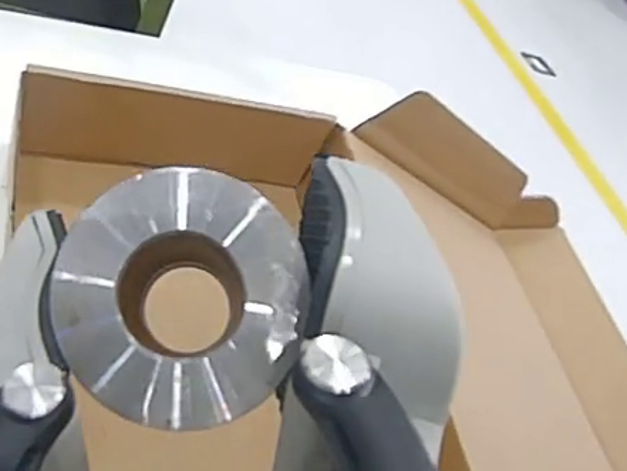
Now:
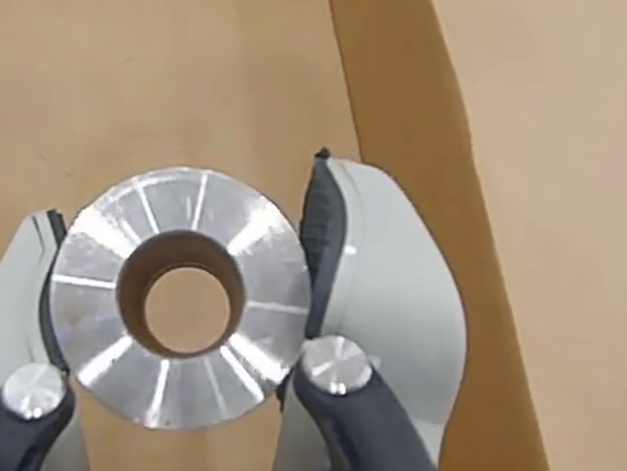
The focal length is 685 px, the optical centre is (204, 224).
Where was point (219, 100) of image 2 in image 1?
hidden
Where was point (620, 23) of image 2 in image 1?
[500, 300]
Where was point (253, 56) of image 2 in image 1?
hidden
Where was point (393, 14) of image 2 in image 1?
hidden
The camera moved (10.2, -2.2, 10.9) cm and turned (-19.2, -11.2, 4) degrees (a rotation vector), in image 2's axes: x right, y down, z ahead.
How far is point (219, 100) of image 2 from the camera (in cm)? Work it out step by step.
Same point in image 1: hidden, so can't triangulate
Depth ~ 28.5 cm
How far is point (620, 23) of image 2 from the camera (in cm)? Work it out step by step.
Same point in image 1: (500, 300)
Lens distortion: too large to triangulate
Depth ~ 31.1 cm
